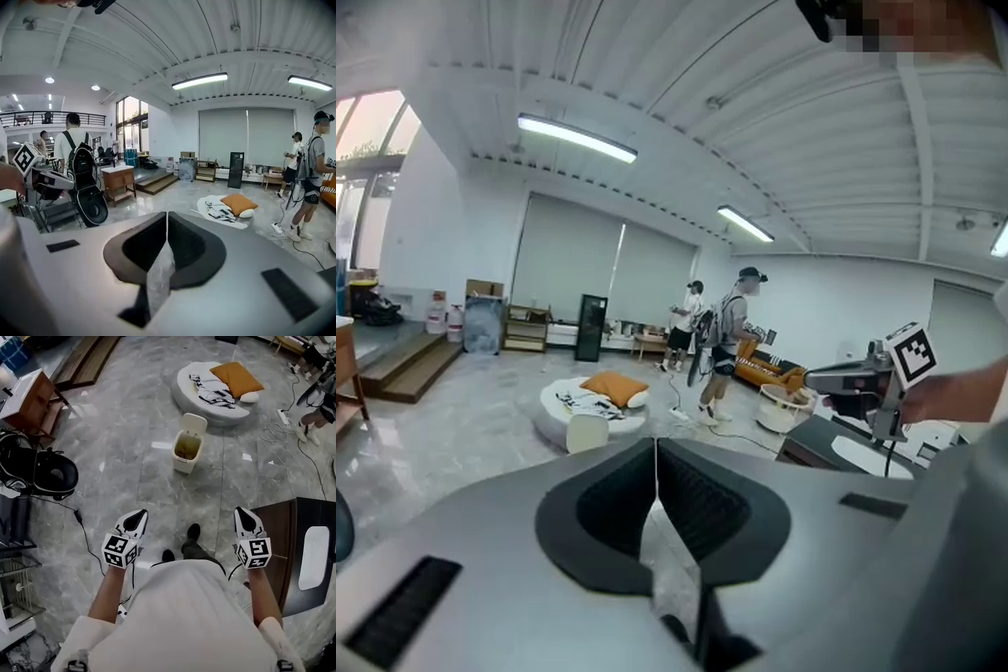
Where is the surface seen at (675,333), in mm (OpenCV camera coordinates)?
(62, -37, 3648)

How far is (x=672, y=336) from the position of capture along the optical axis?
368.3 cm

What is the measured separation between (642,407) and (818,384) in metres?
1.572

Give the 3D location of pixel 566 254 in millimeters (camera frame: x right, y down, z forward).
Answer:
(-1811, -1438, 3199)

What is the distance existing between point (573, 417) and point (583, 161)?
10.605 ft

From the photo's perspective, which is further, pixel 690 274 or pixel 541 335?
pixel 690 274

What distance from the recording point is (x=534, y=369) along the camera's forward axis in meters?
2.313

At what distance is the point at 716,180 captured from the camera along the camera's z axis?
2287 mm

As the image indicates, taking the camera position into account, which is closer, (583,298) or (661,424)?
(661,424)

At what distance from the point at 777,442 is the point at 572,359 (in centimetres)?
304.7

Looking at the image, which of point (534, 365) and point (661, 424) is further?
point (534, 365)

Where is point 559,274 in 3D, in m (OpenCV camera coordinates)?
(-1.932, -1.075, 3.220)

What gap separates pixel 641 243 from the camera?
3877 millimetres

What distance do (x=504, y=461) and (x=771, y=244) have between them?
202.20 inches

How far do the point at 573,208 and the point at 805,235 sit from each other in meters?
4.038

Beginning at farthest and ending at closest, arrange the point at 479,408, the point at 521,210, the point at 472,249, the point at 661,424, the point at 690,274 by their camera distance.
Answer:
the point at 690,274, the point at 521,210, the point at 472,249, the point at 661,424, the point at 479,408

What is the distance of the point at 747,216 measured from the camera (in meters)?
3.086

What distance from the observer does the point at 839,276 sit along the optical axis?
297.7cm

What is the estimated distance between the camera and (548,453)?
1.175m

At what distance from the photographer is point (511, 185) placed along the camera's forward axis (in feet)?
7.373

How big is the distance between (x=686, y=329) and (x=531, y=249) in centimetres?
300.4

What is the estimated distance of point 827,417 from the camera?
271.6cm

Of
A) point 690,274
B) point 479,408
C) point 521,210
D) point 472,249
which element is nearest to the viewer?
point 479,408
